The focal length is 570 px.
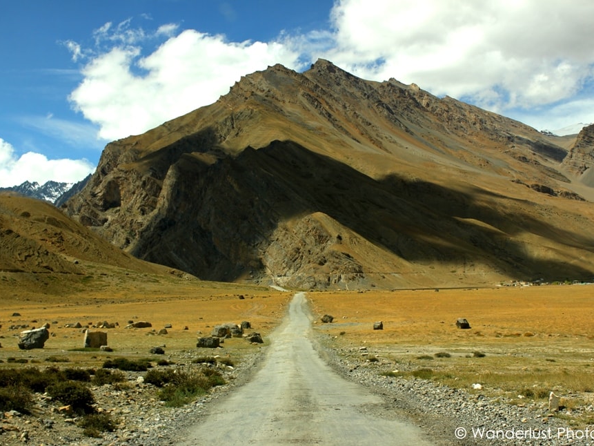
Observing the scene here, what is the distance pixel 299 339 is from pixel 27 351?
54.3 ft

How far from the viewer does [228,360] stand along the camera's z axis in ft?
87.9

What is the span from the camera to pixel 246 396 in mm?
17662

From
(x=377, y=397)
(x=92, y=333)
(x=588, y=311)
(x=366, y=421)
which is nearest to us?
(x=366, y=421)

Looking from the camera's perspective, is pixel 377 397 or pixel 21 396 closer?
pixel 21 396

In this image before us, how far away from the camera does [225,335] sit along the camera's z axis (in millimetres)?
39460

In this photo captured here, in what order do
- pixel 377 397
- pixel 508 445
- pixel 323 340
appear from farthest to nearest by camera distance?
1. pixel 323 340
2. pixel 377 397
3. pixel 508 445

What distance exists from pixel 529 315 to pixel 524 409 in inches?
1722

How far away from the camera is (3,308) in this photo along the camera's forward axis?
79.3 metres

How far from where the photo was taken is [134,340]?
3702cm

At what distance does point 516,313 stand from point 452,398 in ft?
152

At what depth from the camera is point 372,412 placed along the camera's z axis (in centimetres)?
1492

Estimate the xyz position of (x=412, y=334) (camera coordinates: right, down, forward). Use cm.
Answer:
(794, 769, 3930)

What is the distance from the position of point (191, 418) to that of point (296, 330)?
3081 cm

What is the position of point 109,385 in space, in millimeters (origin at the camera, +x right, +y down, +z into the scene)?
(-5955, 5165, 18324)

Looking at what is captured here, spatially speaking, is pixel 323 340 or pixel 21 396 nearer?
pixel 21 396

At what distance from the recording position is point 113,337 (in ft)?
125

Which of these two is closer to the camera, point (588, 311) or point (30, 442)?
point (30, 442)

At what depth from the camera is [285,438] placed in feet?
40.5

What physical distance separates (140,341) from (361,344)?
13847mm

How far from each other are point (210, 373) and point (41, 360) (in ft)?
27.4

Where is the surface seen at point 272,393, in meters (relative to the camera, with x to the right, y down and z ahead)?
(-0.76, 5.35, 18.02)

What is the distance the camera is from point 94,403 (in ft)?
51.4
